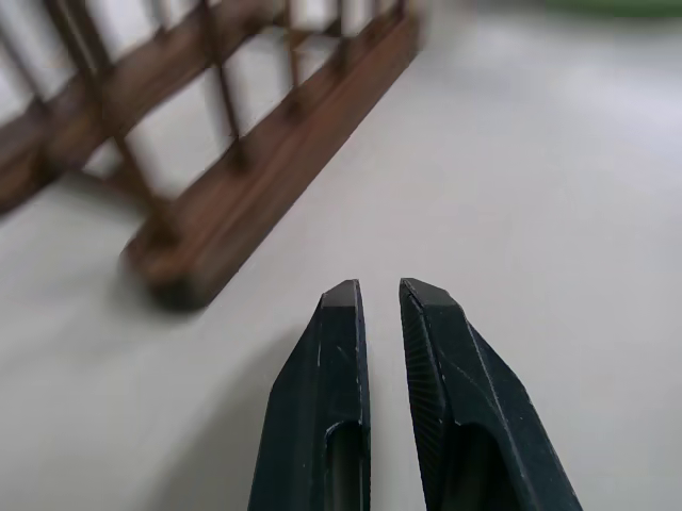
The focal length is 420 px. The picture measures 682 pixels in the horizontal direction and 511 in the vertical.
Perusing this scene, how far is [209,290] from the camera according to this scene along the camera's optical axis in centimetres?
13.3

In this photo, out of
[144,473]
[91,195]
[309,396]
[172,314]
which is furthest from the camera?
[91,195]

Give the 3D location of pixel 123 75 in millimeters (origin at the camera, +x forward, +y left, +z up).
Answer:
(207, 109, 91)

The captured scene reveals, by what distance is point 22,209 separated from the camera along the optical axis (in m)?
0.172

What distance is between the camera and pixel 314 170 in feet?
0.573

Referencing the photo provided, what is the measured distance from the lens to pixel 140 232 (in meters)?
0.134

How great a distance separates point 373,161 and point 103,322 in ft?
0.392

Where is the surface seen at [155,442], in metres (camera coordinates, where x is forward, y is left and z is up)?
(0.107, 0.048, -0.048)

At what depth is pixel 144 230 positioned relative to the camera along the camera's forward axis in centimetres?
13.4

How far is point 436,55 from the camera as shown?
24.0 cm

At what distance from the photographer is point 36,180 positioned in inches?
6.81

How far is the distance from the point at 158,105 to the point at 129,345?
147mm

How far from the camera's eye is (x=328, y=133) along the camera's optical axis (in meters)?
0.179

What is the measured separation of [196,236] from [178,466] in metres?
0.065

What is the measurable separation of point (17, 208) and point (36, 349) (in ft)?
0.253

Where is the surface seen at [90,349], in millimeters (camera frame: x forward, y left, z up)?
(126, 76, -28)

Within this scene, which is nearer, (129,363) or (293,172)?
(129,363)

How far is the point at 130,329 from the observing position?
0.130 metres

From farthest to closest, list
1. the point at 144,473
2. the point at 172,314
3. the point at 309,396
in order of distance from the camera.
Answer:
the point at 172,314 → the point at 144,473 → the point at 309,396

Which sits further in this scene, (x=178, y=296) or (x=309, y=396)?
(x=178, y=296)

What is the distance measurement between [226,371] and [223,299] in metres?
0.026

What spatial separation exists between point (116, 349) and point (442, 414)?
10.5cm

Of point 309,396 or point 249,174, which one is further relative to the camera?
point 249,174
